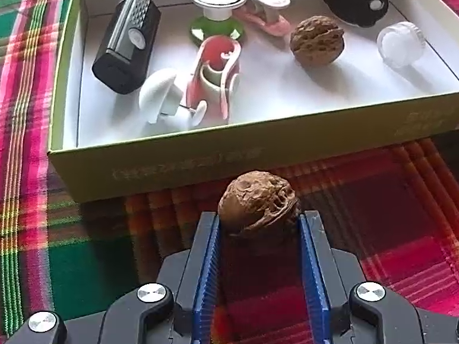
Question: hey which is further back, the green-sided cardboard box at 329,115 or the walnut at 316,37
Answer: The walnut

Question: open gripper how much for the walnut at 316,37?
Answer: 0.030 m

